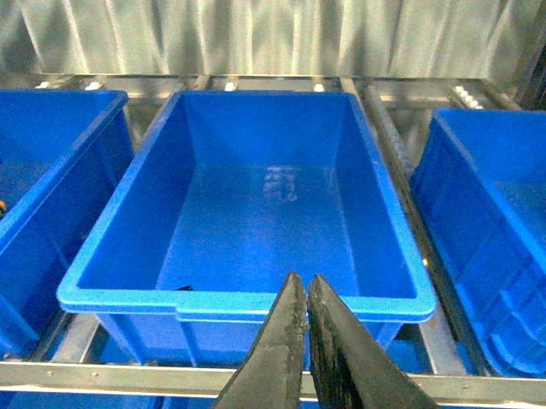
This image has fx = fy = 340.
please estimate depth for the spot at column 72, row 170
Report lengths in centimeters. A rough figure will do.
50 cm
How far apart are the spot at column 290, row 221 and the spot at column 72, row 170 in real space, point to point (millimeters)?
361 mm
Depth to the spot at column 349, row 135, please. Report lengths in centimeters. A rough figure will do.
64 cm
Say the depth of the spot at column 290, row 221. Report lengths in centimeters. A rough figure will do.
63 cm
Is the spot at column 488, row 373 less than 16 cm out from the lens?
no
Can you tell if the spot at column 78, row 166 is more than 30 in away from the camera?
no
